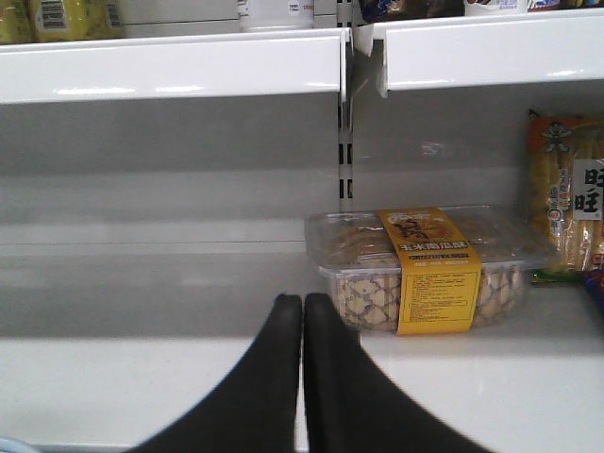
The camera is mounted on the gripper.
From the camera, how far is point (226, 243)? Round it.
26 inches

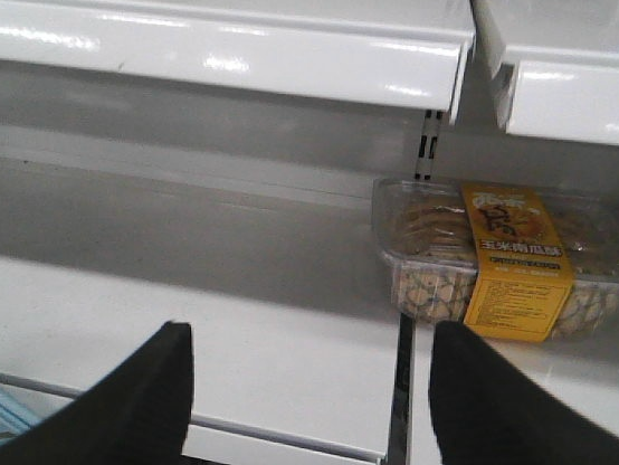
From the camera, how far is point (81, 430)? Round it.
3 inches

